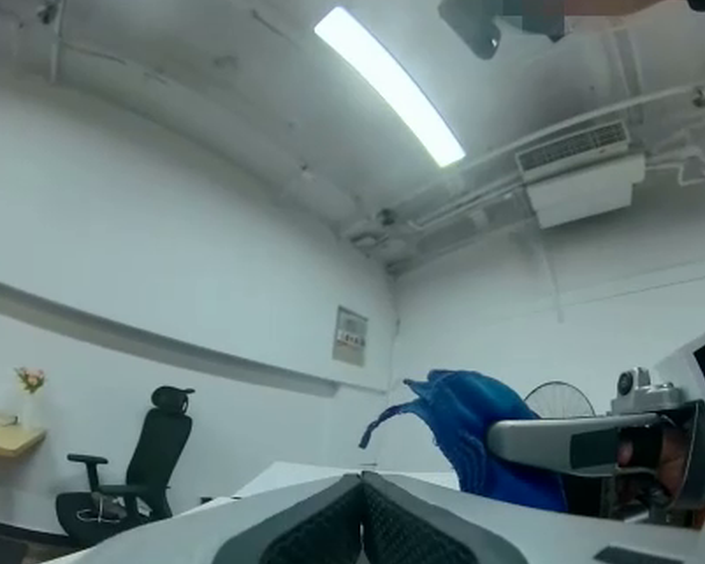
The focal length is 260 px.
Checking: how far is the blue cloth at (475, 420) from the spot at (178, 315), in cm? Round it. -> Roughly 193 cm
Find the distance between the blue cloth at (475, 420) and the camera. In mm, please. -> Roughly 137 mm
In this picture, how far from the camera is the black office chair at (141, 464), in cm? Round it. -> Roughly 105 cm
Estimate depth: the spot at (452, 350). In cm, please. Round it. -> Roughly 254 cm
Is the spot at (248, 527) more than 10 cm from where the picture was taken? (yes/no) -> No
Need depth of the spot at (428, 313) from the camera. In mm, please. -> Roughly 2957 mm
